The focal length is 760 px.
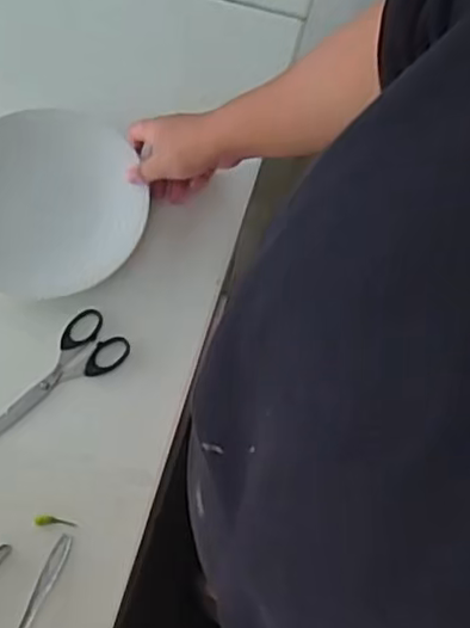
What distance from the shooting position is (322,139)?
23.39 inches

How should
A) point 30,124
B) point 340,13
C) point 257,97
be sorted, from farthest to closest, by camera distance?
point 340,13, point 30,124, point 257,97

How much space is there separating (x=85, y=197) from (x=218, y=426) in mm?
419

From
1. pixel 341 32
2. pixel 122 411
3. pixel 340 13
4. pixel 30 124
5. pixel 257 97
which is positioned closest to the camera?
pixel 341 32

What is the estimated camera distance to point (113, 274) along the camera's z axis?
729 mm

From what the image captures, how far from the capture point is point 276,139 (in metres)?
0.605

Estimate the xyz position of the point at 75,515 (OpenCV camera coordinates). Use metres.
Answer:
(-0.141, 0.178, 0.654)

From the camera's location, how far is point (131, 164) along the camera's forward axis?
2.509 feet

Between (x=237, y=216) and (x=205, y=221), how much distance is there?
0.033 m

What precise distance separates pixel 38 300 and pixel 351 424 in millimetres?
499

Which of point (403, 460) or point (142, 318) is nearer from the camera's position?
point (403, 460)

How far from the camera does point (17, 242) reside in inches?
28.38

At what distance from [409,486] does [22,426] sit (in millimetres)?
496

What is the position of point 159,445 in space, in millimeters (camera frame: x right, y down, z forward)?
(-70, 121, 688)

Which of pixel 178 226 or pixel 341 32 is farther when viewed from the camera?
pixel 178 226

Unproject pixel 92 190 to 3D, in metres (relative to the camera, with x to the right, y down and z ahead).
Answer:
(-0.142, -0.122, 0.753)

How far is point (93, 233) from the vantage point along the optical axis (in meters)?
0.740

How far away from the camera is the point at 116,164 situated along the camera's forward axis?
0.764m

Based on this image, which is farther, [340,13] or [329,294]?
[340,13]

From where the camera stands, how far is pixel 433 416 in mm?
246

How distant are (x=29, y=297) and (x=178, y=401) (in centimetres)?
17.3

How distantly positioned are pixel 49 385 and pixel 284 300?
1.365 ft

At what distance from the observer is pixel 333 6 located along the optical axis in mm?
1425
